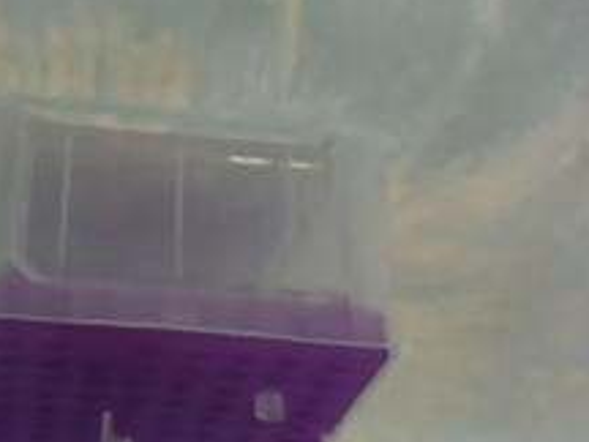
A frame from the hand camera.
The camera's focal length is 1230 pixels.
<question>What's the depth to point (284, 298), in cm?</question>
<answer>22.8 centimeters</answer>
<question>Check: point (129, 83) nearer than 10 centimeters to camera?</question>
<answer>no</answer>
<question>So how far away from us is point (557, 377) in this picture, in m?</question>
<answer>0.369 meters</answer>
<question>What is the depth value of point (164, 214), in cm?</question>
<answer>23.5 centimeters</answer>
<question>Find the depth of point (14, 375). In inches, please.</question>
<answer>9.4 inches</answer>
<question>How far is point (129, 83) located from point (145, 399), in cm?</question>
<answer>6.6 centimeters</answer>
